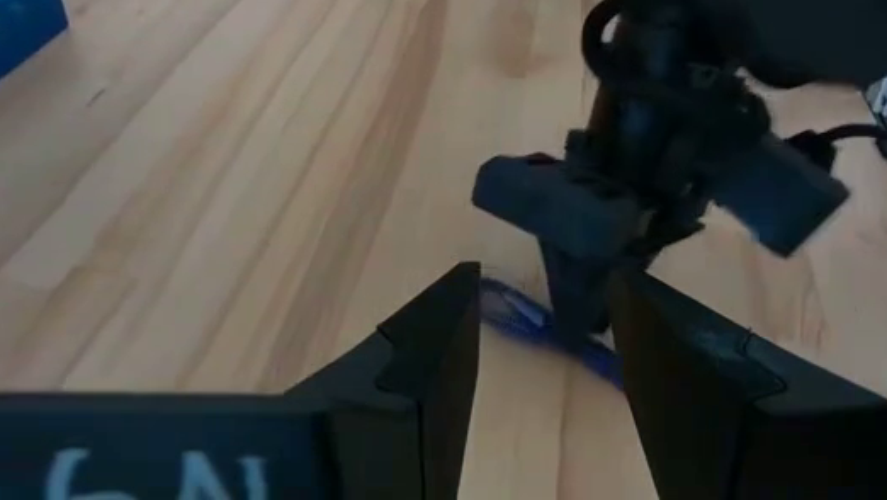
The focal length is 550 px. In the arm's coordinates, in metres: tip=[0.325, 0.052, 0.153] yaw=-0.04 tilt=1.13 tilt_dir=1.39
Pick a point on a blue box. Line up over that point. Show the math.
Blue box: pixel (12, 16)
Where the gripper would land: below the image
Gap right in the image ≈ -0.238 m
Gap up in the image ≈ 0.194 m
Image right, in the arm's axes = (cos(yaw), sin(yaw)) = (cos(-0.04), sin(-0.04)) = (0.999, -0.040)
Image up, in the arm's axes = (-sin(yaw), cos(yaw)) = (0.040, 0.999)
Move = gap right × image right + gap up × image up = -0.238 × (0.999, -0.040) + 0.194 × (0.040, 0.999) = (-0.230, 0.203) m
Goal = tip + move = (0.325, 0.052) + (-0.230, 0.203) = (0.095, 0.255) m
Length of the move = √((-0.230)² + 0.203²) = 0.307 m
Lined up before moving (within 0.02 m)? 0.307 ≥ 0.02, so no
